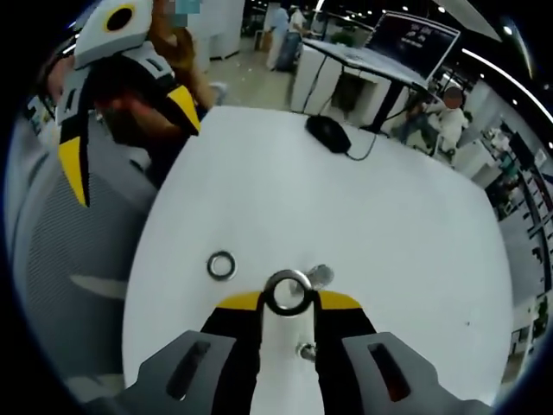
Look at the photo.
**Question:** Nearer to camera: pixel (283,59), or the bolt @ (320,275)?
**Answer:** Closer: the bolt @ (320,275)

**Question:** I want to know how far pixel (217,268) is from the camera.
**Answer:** 0.195 m from the camera.

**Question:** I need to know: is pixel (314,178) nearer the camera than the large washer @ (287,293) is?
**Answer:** no

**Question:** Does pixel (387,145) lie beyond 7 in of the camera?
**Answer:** yes

